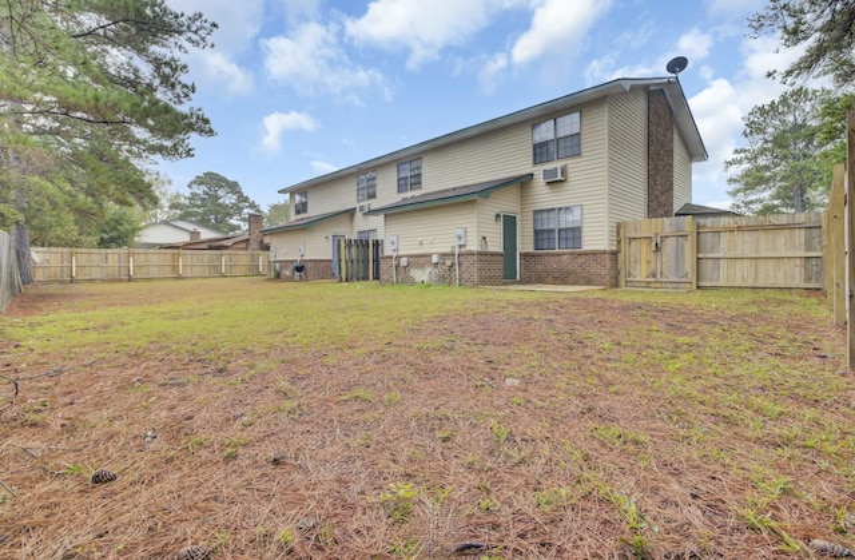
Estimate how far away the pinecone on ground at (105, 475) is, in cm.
184.3
